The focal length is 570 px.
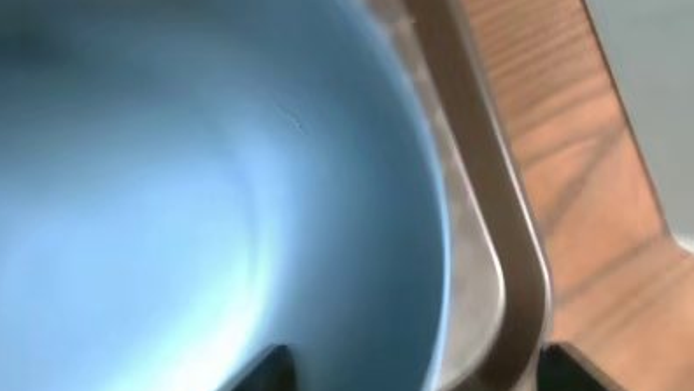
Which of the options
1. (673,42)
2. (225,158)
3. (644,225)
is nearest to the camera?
(225,158)

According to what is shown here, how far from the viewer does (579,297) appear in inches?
9.62

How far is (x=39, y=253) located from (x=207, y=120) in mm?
57

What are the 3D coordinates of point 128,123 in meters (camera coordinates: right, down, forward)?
(-0.061, -0.020, 0.168)

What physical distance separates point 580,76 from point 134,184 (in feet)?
0.563

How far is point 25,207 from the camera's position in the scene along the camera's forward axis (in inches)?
6.41

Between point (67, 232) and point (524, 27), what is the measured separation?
16.9 cm

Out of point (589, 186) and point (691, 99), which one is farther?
point (589, 186)

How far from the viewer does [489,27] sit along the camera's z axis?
206mm

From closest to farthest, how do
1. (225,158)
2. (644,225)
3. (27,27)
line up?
(27,27) → (225,158) → (644,225)

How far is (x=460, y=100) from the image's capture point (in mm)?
205

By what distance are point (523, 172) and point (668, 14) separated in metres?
0.080

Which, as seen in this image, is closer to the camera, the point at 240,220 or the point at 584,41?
the point at 240,220

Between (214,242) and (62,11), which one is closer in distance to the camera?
(62,11)

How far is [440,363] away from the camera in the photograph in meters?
0.222

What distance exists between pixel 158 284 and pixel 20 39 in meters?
0.076

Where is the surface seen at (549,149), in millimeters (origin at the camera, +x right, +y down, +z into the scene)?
(83, -19, 225)

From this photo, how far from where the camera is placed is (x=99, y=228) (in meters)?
0.171

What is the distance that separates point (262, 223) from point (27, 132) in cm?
6.7

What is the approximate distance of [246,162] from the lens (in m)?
0.178

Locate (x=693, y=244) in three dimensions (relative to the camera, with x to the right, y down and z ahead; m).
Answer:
(0.167, 0.024, 0.258)

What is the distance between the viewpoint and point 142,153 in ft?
0.561

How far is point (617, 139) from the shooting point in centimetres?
23.7
